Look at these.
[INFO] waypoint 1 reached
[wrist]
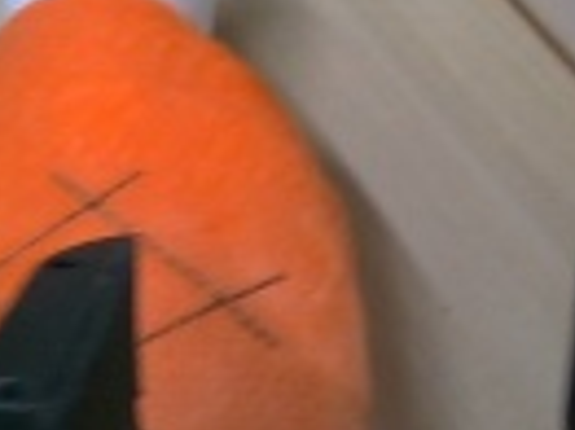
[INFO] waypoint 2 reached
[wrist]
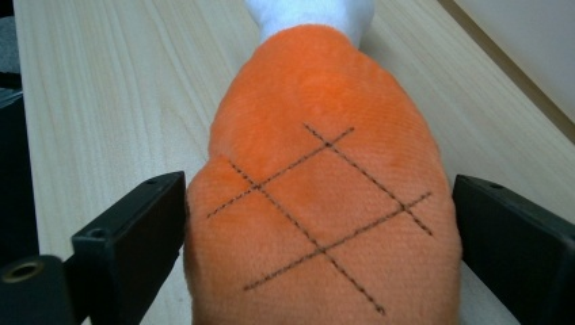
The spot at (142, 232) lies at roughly 64 millimetres from the camera.
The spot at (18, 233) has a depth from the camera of 209 millimetres.
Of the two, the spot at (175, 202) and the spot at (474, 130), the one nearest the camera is the spot at (175, 202).
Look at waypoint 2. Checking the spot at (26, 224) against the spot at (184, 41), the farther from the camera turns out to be the spot at (26, 224).
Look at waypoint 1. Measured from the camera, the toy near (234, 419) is 122 millimetres away.
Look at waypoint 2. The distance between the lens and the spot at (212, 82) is 146 millimetres.
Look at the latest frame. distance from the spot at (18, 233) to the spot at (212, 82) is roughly 190 millimetres
